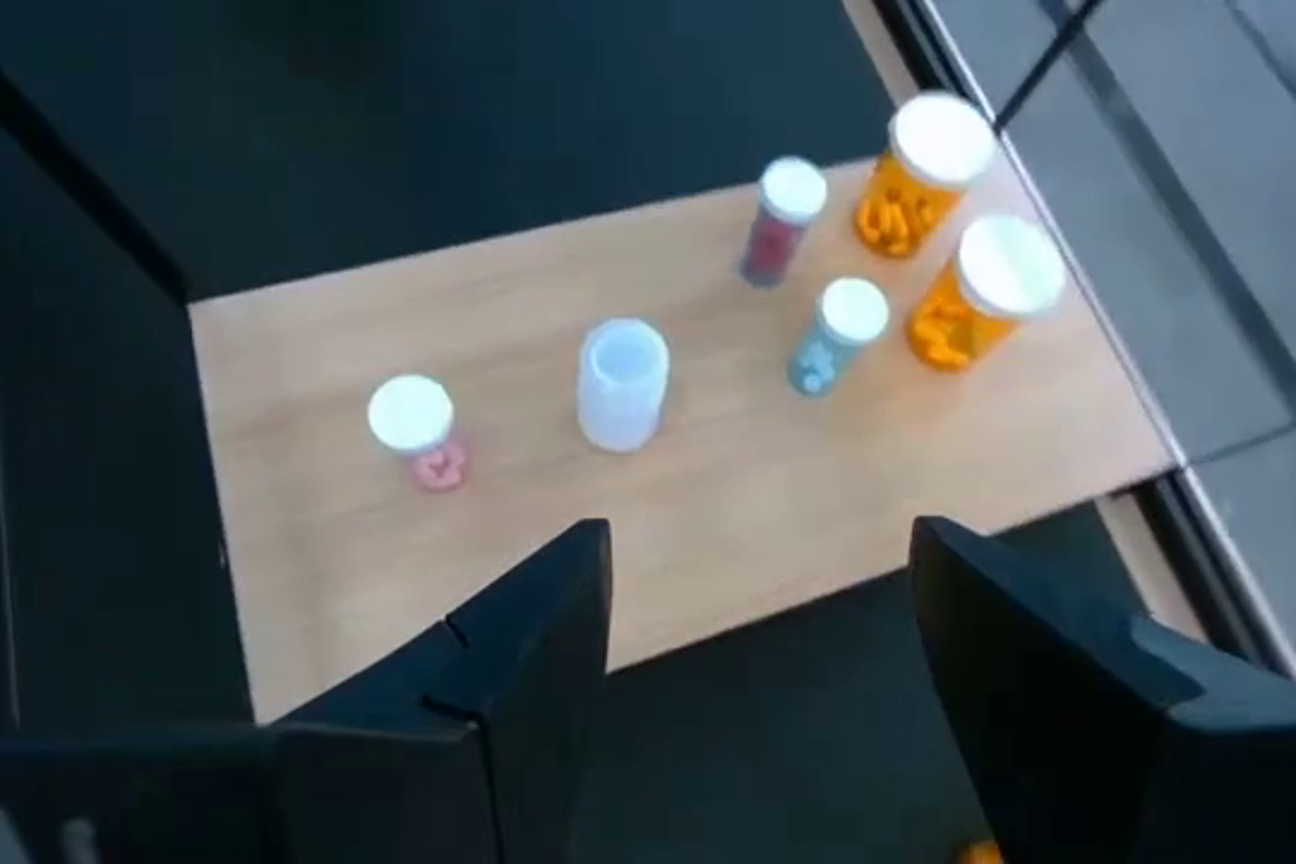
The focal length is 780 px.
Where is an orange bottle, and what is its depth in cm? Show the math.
Pixel: (942, 145)
Edges: (861, 238), (968, 106)
Span in the image = sqrt((968 - 861)^2 + (238 - 106)^2) = 170 px
Real span ≈ 7.5 cm
Distance from the camera = focal length * real span / span in the image = 780 * 7.5 / 170 = 34.4 cm
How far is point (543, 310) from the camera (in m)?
0.343
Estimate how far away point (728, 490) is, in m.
0.327
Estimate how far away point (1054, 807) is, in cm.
7.2
